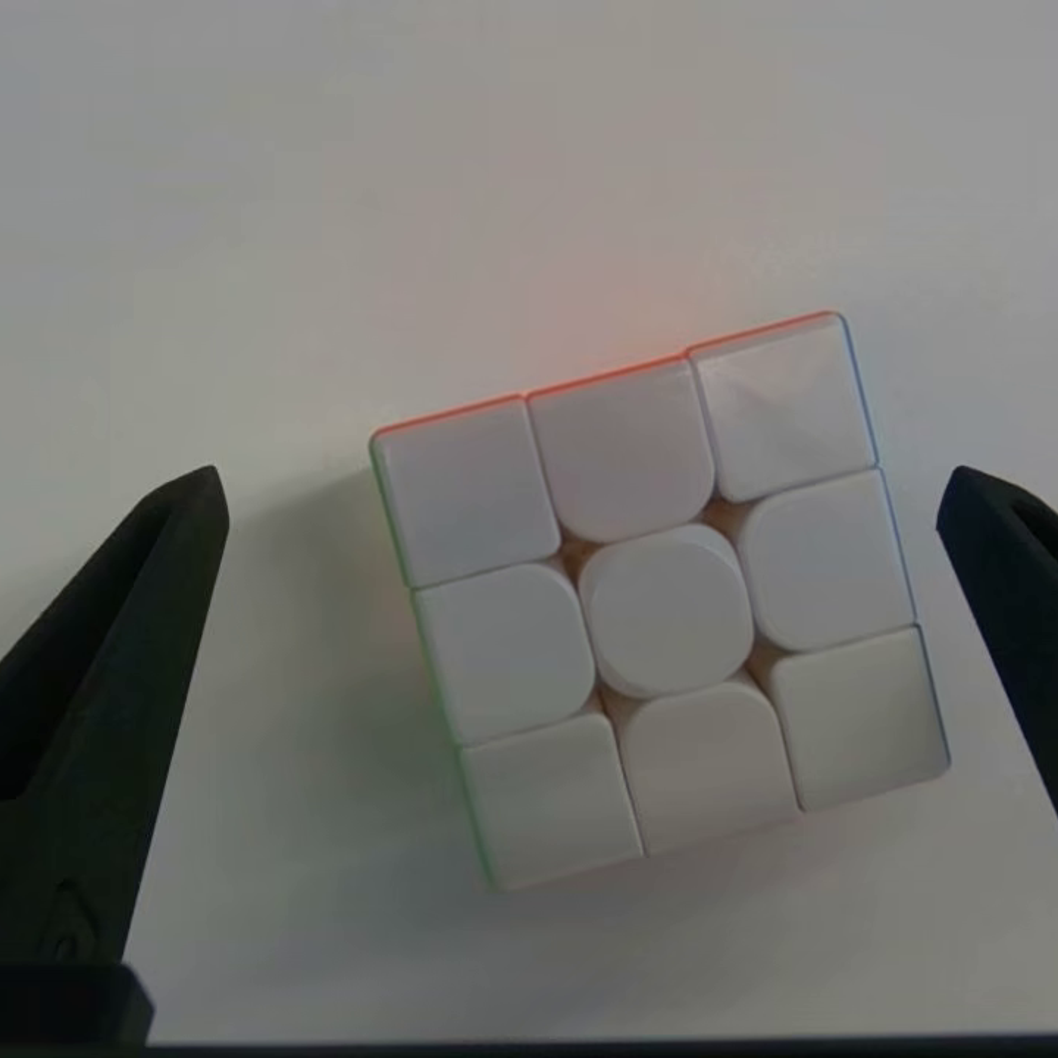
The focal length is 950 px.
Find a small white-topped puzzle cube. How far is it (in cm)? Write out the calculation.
Position in the image: (637, 512)
Endpoints: (429, 665), (896, 541)
Span in the image = sqrt((896 - 429)^2 + (665 - 541)^2) = 483 px
Real span: about 5.6 cm
Depth = focal length * real span / span in the image = 950 * 5.6 / 483 = 11.0 cm
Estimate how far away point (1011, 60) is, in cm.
16.3
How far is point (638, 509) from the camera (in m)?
0.108
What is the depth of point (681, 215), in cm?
16.3
